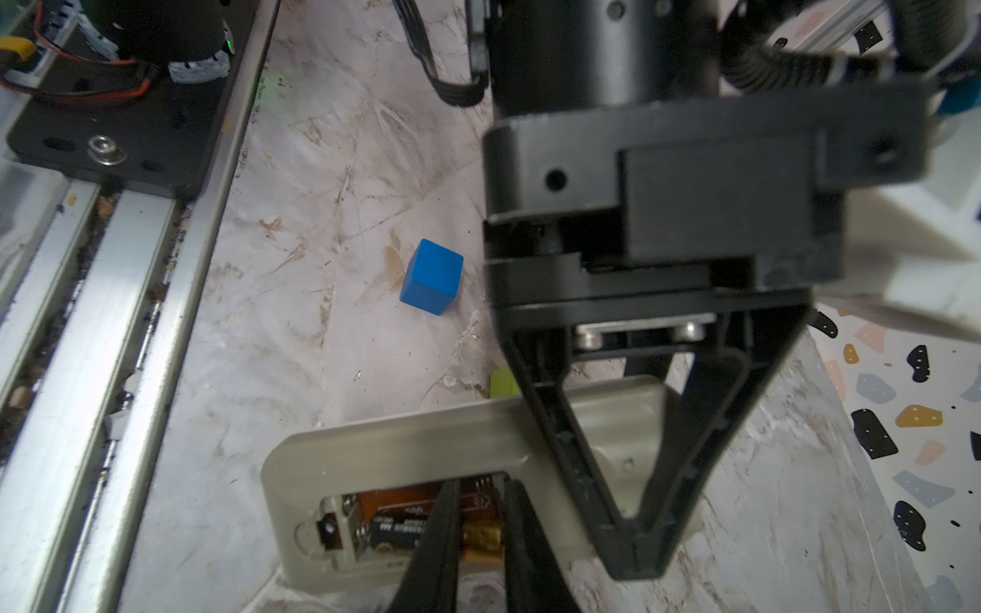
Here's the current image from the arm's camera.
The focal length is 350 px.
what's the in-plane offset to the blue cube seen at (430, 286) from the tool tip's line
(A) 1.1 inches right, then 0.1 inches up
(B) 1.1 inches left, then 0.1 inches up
(B) 1.1 inches left, then 0.1 inches up

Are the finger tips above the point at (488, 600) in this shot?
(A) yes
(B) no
(A) yes

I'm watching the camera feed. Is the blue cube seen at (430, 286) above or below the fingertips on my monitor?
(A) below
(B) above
(B) above

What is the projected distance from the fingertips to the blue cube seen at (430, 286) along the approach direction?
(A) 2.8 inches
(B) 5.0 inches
(B) 5.0 inches

